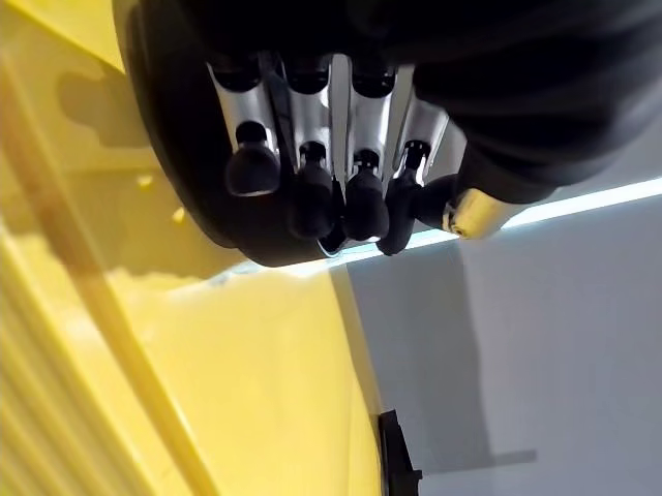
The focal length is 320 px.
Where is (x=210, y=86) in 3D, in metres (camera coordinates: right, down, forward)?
(-0.046, -0.065, 0.118)

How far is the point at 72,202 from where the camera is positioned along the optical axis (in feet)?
0.285

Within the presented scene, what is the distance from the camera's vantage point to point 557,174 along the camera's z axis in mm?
66

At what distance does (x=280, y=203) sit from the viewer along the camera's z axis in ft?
0.425

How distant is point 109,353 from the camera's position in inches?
3.43

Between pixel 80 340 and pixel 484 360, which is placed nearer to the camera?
pixel 80 340

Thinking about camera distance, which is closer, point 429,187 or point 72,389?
point 72,389

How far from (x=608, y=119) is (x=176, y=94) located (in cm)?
12.8

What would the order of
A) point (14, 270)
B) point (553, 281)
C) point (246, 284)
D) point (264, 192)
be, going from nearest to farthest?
point (14, 270), point (264, 192), point (246, 284), point (553, 281)

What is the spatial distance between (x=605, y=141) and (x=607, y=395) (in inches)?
36.18

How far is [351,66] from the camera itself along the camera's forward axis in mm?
95

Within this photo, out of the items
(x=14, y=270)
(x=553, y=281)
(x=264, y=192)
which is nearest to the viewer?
(x=14, y=270)

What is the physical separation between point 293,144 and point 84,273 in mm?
76

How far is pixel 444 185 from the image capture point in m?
0.107

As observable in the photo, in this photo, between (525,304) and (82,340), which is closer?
(82,340)

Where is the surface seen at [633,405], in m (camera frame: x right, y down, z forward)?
(0.665, 0.311, 0.718)

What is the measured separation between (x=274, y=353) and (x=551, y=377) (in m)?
0.763

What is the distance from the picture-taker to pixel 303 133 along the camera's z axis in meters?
0.112

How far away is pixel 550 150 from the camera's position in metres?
0.058

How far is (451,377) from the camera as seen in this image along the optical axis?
2.447 ft

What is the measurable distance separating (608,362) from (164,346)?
893 millimetres

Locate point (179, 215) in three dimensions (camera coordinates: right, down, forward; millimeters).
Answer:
(-59, -19, 121)

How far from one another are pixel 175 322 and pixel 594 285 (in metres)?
0.794
